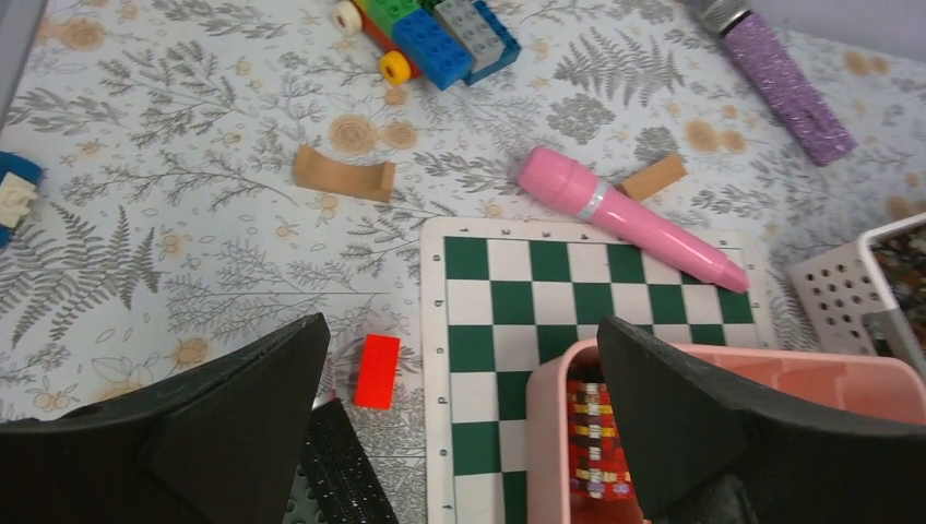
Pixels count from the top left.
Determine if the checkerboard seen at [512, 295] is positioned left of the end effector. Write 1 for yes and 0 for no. 0
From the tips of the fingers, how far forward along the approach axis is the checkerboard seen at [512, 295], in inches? About 6.0 in
